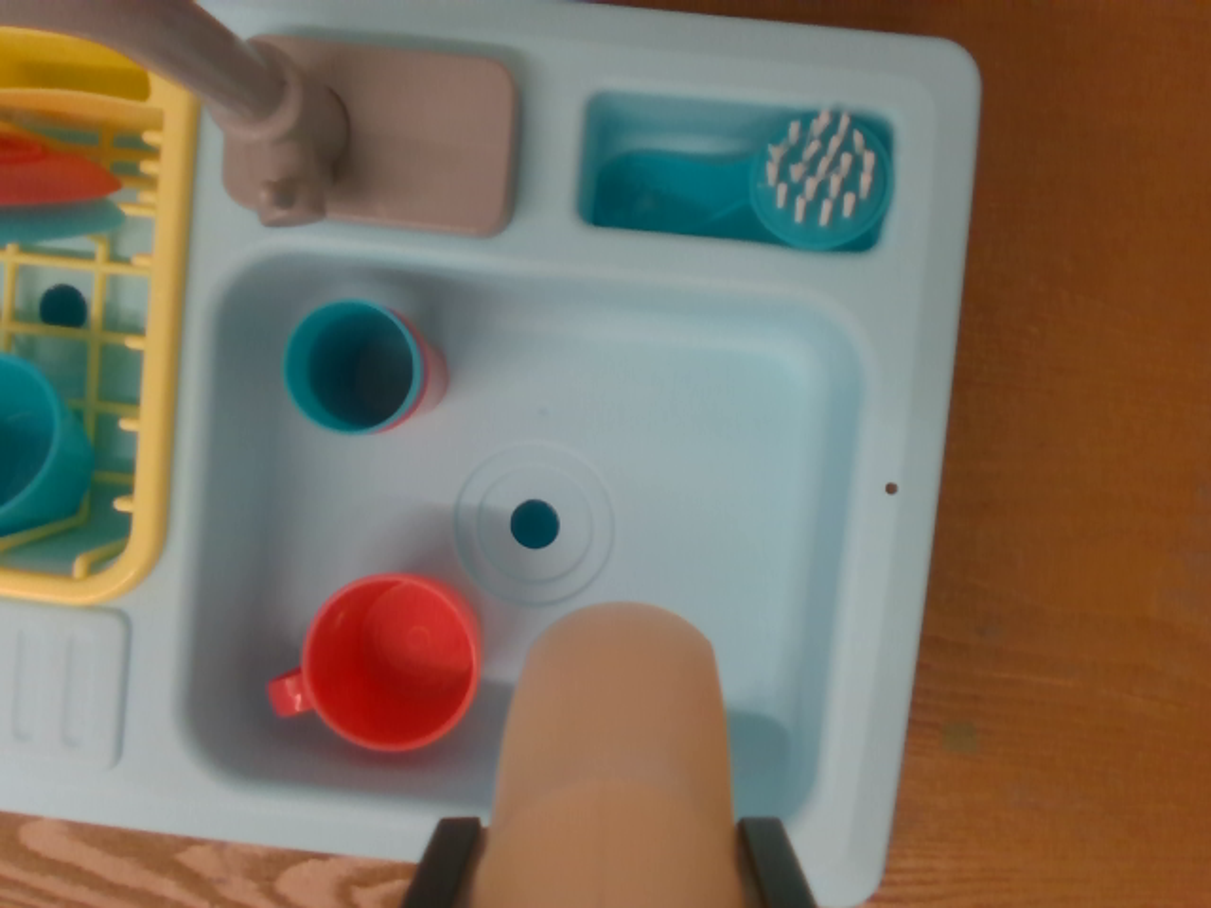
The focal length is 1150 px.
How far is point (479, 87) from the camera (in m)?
0.330
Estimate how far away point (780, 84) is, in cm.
34.1
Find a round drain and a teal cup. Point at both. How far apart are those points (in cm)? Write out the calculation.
Round drain: pixel (532, 515), depth ~ 41.7 cm
Teal cup: pixel (65, 464), depth ~ 38.3 cm
Gap across the image ~ 15.2 cm
Depth gap = 41.7 - 38.3 = 3.4 cm
Total distance = sqrt(gap across the image**2 + depth gap**2) = sqrt(15.2**2 + 3.4**2) = 15.6 cm
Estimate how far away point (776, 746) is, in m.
0.407
